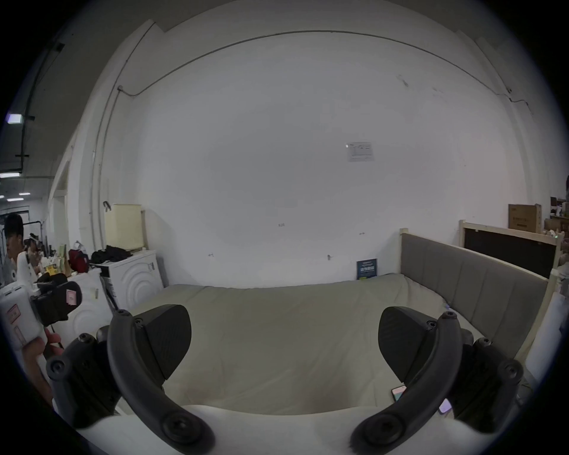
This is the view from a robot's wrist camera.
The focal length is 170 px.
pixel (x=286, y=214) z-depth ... 125 centimeters
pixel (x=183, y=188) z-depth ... 135 centimeters
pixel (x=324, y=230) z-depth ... 123 centimeters
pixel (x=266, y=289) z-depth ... 121 centimeters
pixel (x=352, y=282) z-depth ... 113 centimeters
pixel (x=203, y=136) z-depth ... 128 centimeters
